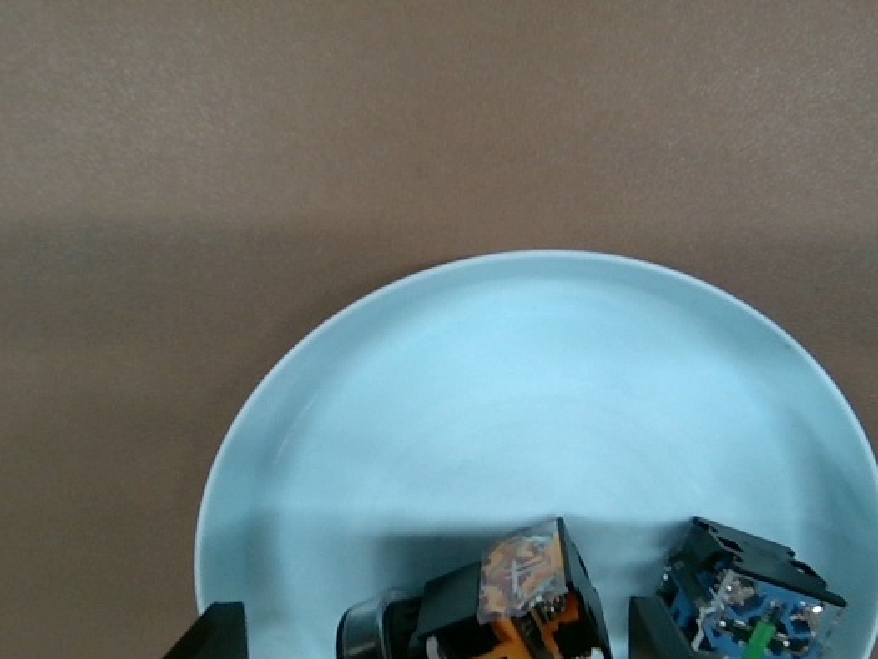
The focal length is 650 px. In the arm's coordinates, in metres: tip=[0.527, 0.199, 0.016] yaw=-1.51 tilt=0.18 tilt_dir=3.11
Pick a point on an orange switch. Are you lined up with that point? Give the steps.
Orange switch: at (486, 636)
Spot straight below the gripper: (442, 612)
Gap right in the image ~ 0.011 m
Gap up in the image ~ -0.002 m
Image right, in the arm's axes = (cos(yaw), sin(yaw)) = (cos(-1.51), sin(-1.51)) = (0.061, -0.998)
Image up, in the arm's axes = (-sin(yaw), cos(yaw)) = (0.998, 0.061)
Move = gap right * image right + gap up * image up = 0.011 * (0.061, -0.998) + (-0.002) * (0.998, 0.061) = (-0.001, -0.011) m
Goal = tip + move = (0.527, 0.199) + (-0.001, -0.011) = (0.526, 0.188) m
Distance to move = sqrt((-0.001)**2 + (-0.011)**2) = 0.011 m
Lined up (within 0.02 m)? 0.011 < 0.02, so yes
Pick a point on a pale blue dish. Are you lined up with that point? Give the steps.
Pale blue dish: at (494, 379)
Spot straight below the gripper: (442, 612)
Gap right in the image ~ 0.014 m
Gap up in the image ~ 0.053 m
Image right, in the arm's axes = (cos(yaw), sin(yaw)) = (cos(-1.51), sin(-1.51)) = (0.061, -0.998)
Image up, in the arm's axes = (-sin(yaw), cos(yaw)) = (0.998, 0.061)
Move = gap right * image right + gap up * image up = 0.014 * (0.061, -0.998) + 0.053 * (0.998, 0.061) = (0.054, -0.011) m
Goal = tip + move = (0.527, 0.199) + (0.054, -0.011) = (0.581, 0.188) m
Distance to move = sqrt(0.054**2 + (-0.011)**2) = 0.055 m
Lined up (within 0.02 m)? 0.055 >= 0.02, so no
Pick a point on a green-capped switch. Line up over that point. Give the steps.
Green-capped switch: at (745, 601)
Spot straight below the gripper: (442, 612)
Gap right in the image ~ 0.076 m
Gap up in the image ~ 0.001 m
Image right, in the arm's axes = (cos(yaw), sin(yaw)) = (cos(-1.51), sin(-1.51)) = (0.061, -0.998)
Image up, in the arm's axes = (-sin(yaw), cos(yaw)) = (0.998, 0.061)
Move = gap right * image right + gap up * image up = 0.076 * (0.061, -0.998) + 0.001 * (0.998, 0.061) = (0.006, -0.076) m
Goal = tip + move = (0.527, 0.199) + (0.006, -0.076) = (0.533, 0.123) m
Distance to move = sqrt(0.006**2 + (-0.076)**2) = 0.076 m
Lined up already (within 0.02 m)? 0.076 >= 0.02, so no
